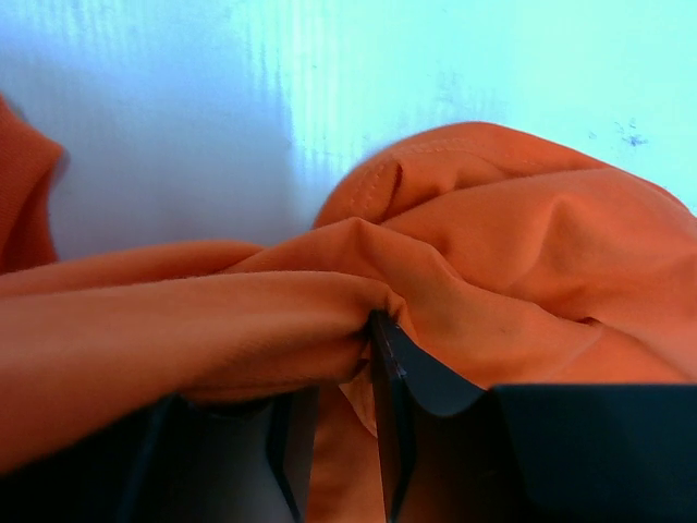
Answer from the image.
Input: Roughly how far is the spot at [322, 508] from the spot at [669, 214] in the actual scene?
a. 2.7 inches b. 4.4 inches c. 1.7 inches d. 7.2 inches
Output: d.
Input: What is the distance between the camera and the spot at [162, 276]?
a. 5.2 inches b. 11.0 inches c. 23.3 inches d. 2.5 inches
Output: a.
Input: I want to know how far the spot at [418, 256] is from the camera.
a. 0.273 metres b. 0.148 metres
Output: b.
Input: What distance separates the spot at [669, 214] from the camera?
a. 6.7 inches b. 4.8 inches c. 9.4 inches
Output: a.
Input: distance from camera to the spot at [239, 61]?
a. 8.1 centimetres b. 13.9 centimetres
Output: b.
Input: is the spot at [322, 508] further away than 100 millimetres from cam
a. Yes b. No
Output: a.
